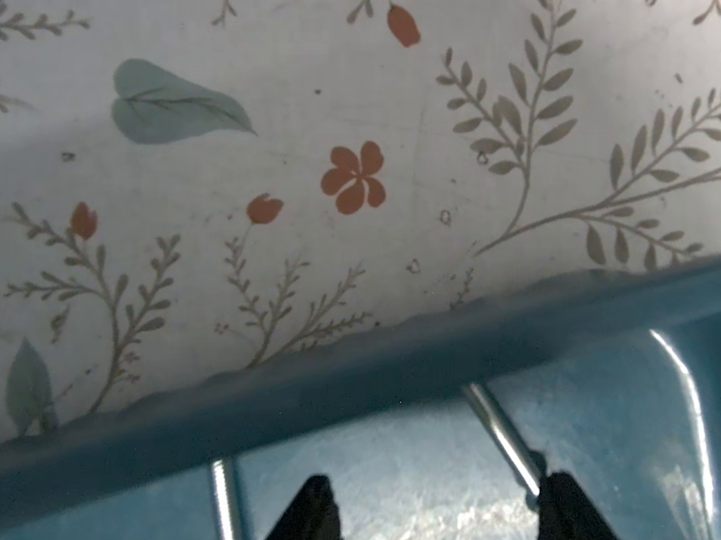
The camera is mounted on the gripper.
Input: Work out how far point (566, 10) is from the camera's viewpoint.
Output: 10.5 cm.
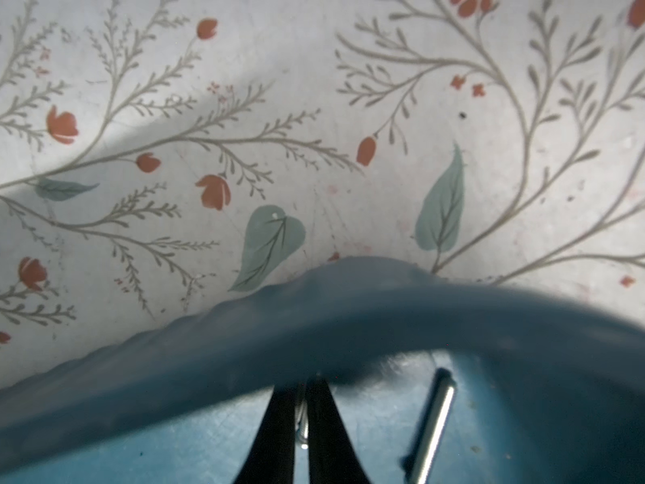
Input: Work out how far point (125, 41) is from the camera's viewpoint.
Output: 8.4 cm.
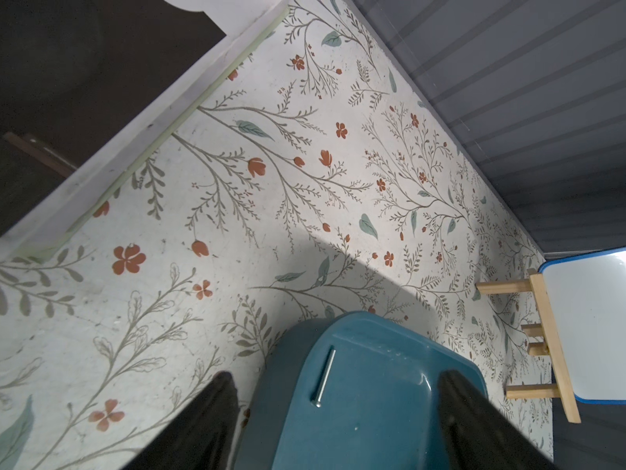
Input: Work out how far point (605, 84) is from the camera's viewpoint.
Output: 30.7 cm.
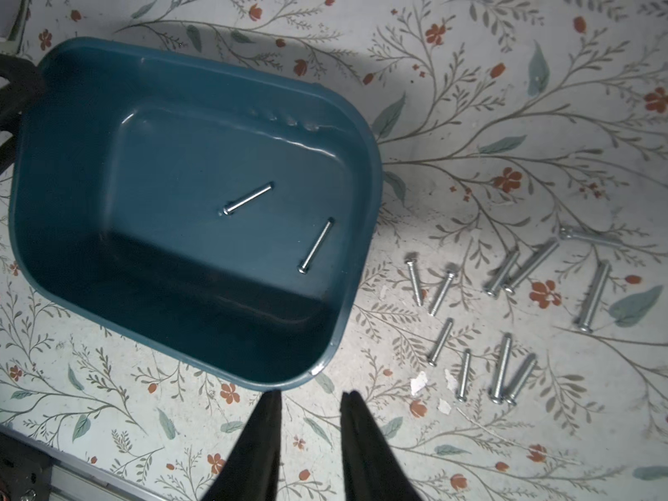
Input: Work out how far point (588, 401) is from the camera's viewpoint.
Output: 20.5 cm.
